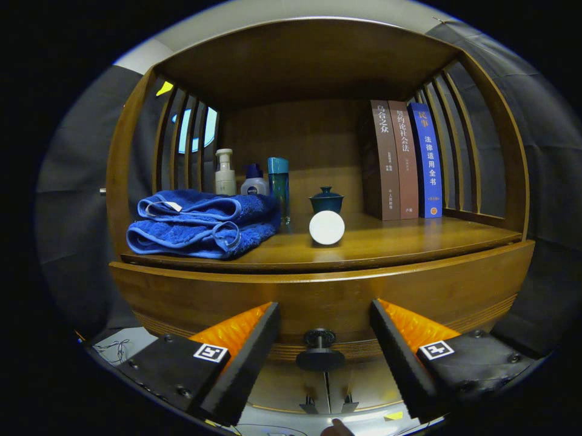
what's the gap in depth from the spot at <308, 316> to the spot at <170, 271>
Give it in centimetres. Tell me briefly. It's 2.7 cm farther away.
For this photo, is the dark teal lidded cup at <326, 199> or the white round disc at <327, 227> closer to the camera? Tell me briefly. It's the white round disc.
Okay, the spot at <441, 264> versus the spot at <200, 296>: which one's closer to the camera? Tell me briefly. That would be the spot at <441, 264>.
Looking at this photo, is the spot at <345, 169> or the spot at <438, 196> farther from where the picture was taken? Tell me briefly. The spot at <345, 169>, I'd say.
